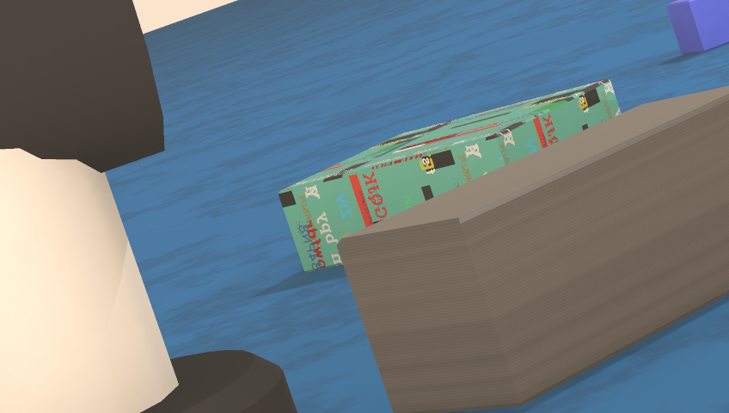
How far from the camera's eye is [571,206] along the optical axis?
51.4 cm

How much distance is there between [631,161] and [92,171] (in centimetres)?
14.1

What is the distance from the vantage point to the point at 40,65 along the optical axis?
410 millimetres

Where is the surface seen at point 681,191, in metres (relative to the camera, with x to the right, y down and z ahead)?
(0.069, -0.003, 0.535)

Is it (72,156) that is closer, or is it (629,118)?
(72,156)

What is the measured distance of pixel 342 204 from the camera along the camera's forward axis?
791mm

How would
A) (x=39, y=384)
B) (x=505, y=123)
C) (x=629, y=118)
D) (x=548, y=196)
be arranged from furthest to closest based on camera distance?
1. (x=505, y=123)
2. (x=629, y=118)
3. (x=548, y=196)
4. (x=39, y=384)

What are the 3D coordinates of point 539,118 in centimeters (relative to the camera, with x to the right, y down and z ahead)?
(5.5, -2.8, 77.1)

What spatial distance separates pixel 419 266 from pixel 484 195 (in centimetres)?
2.2

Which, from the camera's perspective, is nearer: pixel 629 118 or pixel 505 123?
pixel 629 118

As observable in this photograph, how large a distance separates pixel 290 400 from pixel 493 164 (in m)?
0.319

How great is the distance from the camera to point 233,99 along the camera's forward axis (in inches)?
78.16

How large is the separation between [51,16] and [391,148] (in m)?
0.417

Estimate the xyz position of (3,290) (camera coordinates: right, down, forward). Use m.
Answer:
(-0.061, 0.014, 0.415)

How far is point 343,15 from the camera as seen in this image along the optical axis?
3.038 metres

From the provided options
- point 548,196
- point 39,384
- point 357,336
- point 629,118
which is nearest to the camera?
point 39,384

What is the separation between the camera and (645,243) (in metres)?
0.526

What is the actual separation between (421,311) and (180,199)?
736mm

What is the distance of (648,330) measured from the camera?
524 mm

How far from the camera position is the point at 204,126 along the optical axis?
1.767m

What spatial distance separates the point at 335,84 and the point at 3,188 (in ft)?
4.328

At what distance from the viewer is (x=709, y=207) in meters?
0.540

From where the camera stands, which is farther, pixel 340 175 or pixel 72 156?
pixel 340 175
